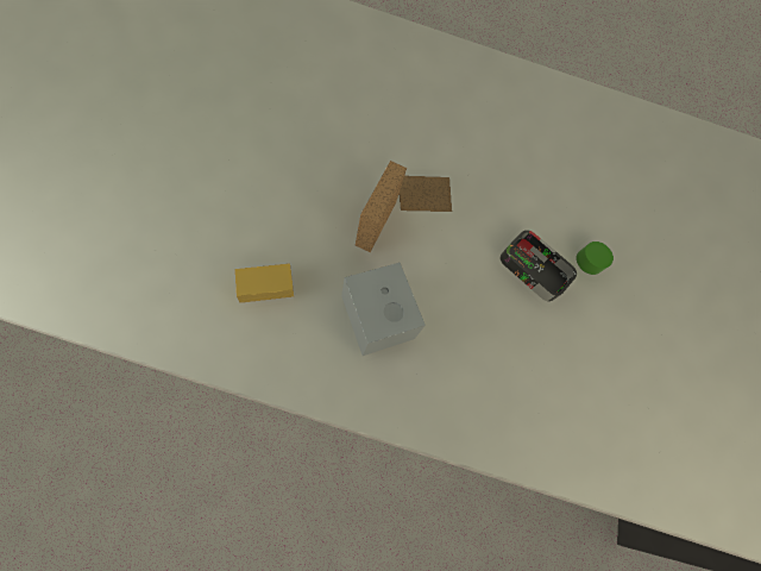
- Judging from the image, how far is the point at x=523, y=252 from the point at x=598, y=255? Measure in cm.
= 11
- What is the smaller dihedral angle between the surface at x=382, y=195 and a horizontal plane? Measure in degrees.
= 1
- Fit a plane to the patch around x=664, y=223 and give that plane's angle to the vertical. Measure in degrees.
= 90
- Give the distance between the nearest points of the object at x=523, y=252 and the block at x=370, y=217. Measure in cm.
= 18
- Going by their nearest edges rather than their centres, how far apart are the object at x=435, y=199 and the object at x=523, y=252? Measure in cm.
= 10
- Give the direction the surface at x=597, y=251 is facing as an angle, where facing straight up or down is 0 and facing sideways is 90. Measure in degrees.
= 0
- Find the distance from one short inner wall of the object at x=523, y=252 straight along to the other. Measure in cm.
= 10
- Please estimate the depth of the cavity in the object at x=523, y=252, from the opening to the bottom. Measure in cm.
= 2
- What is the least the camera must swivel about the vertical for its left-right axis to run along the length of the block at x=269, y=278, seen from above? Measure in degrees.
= 10
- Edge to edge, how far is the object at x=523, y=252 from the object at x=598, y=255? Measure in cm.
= 3
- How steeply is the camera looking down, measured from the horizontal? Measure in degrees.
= 66
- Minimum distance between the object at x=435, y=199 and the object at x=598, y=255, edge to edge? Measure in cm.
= 21
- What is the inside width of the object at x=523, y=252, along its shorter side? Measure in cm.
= 6
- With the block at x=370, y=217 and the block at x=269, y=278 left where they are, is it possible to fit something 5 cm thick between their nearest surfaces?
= Yes
